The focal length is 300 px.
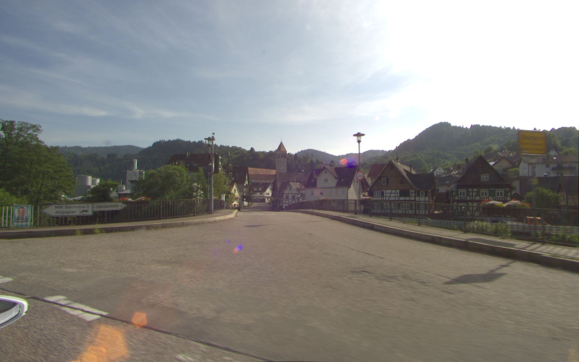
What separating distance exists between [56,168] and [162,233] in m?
66.2

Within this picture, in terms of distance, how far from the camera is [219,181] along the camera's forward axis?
187 ft

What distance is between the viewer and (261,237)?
32.8 feet

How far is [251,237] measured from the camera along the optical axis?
10.2 meters

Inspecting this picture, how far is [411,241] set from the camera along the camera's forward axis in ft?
31.0

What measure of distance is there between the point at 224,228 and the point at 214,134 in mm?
7767

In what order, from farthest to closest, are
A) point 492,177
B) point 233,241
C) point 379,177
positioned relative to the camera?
point 379,177 > point 492,177 > point 233,241

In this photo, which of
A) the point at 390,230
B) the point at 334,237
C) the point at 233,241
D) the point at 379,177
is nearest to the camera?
the point at 233,241

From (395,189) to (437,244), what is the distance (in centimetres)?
5543

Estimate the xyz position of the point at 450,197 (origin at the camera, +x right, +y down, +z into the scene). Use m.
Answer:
(35.05, 2.33, 64.80)

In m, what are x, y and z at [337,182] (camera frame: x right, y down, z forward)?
(11.47, -1.02, 71.67)

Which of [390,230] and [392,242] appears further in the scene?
[390,230]

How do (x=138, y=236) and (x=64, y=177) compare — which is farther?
(x=64, y=177)

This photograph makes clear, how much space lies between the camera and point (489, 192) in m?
53.7

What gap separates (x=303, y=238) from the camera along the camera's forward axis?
9853 mm

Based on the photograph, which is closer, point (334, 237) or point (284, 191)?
point (334, 237)

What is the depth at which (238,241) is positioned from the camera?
913cm

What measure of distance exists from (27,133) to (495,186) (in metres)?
105

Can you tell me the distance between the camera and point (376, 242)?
9026 millimetres

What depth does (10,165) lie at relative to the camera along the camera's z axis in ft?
187

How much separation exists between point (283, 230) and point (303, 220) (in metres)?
4.89

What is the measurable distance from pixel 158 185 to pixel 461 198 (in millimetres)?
57111

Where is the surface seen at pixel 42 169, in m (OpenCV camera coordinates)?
(-48.81, -3.16, 58.55)
